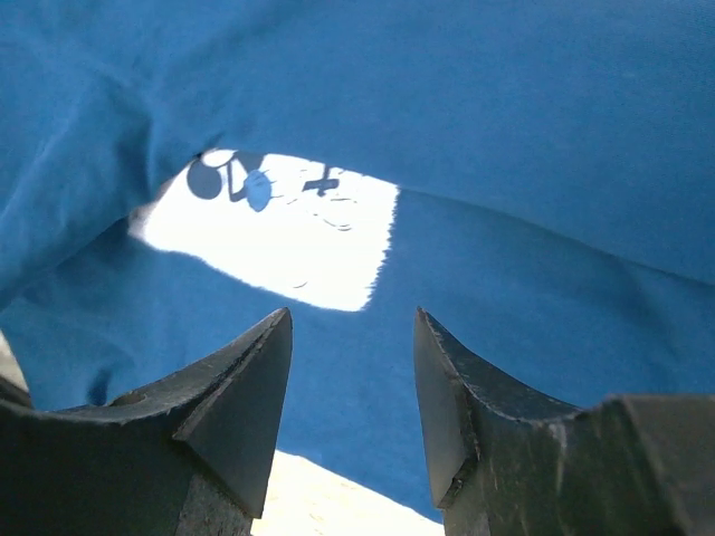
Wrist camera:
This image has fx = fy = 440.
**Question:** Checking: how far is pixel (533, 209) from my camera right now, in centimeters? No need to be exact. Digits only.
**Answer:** 21

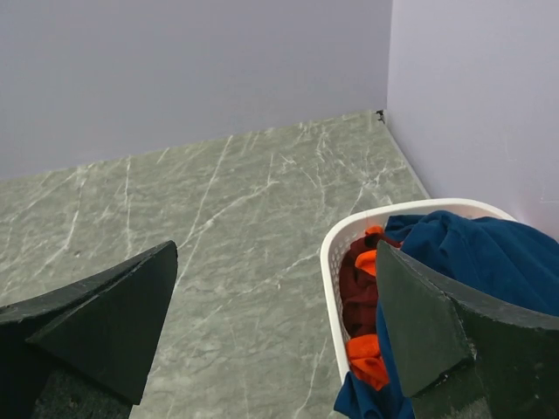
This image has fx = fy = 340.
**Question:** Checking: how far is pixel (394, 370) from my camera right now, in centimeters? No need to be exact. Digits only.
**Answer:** 27

